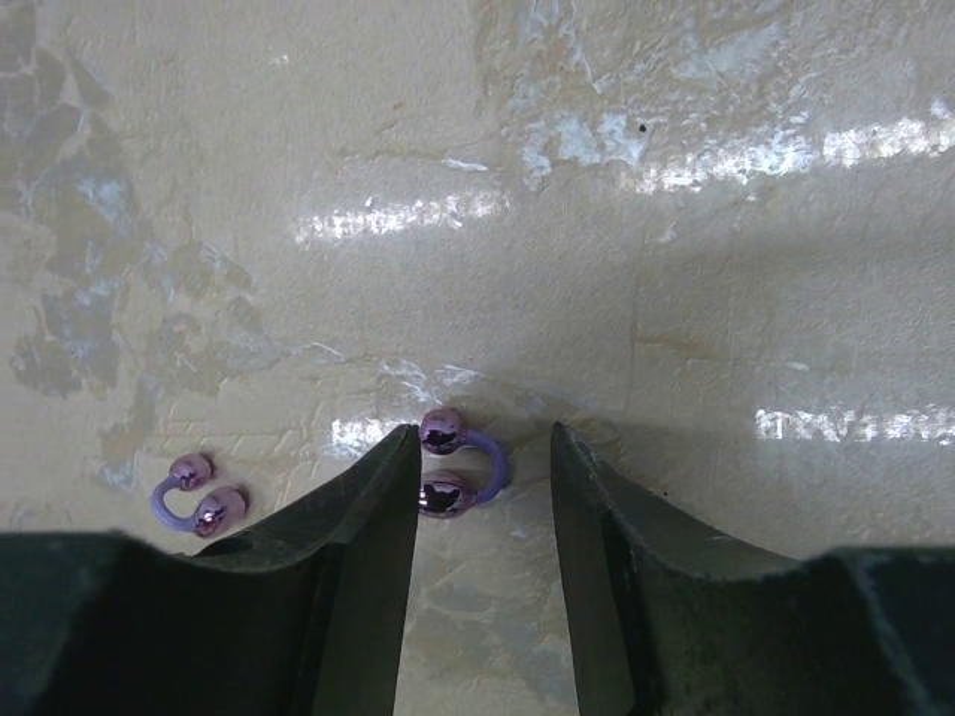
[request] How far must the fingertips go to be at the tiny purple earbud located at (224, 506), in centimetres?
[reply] 9.7
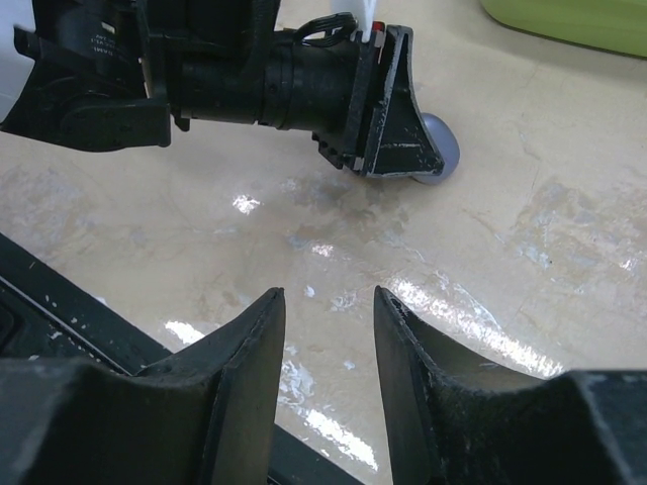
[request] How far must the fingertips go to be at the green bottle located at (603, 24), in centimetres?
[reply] 36.4
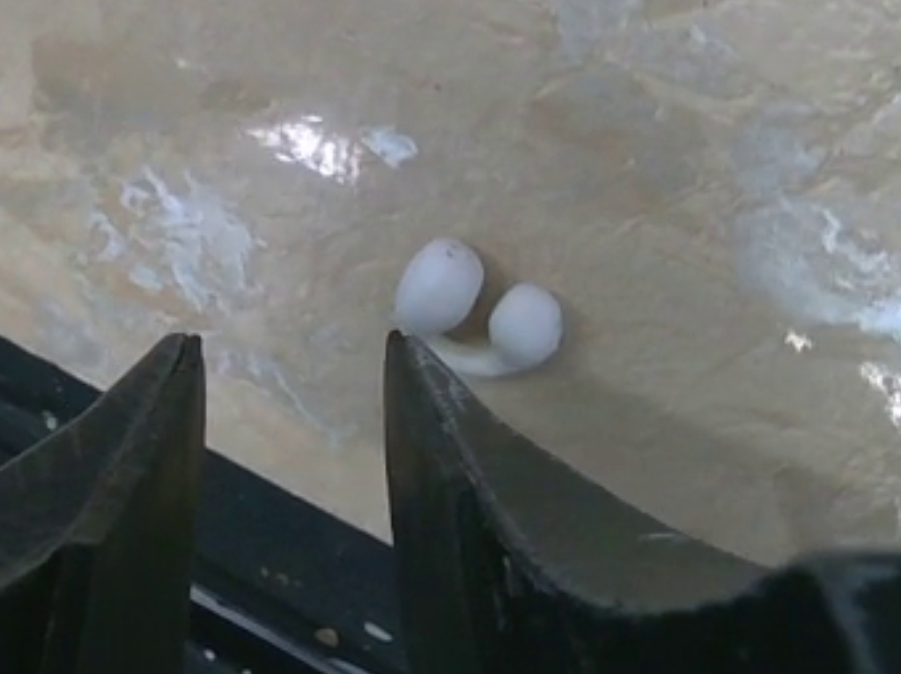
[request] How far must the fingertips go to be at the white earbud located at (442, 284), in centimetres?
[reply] 3.6
